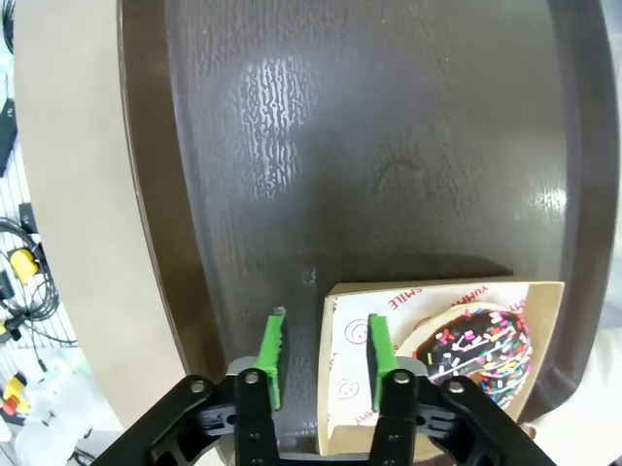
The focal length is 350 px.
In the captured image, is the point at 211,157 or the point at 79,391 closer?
the point at 211,157

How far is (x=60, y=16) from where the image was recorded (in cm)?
31.4

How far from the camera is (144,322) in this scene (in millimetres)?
449

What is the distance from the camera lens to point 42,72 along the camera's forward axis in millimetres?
335

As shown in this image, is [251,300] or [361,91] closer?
[361,91]

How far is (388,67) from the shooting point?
1.172 feet

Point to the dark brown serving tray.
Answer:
(389, 147)

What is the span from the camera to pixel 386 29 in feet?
1.122

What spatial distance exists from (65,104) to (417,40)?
44.5 cm

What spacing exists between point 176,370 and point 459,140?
499 mm

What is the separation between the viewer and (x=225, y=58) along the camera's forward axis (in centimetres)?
34.8

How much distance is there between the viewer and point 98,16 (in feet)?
1.064

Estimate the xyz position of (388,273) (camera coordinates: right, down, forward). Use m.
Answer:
(0.096, 0.040, 0.435)

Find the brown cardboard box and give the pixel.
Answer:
[428,294]

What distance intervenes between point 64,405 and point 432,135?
802 millimetres

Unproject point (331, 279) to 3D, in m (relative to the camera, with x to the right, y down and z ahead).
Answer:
(0.024, 0.046, 0.433)

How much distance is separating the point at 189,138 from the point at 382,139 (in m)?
0.220

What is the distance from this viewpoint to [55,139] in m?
0.365

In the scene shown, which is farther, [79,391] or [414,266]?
[79,391]
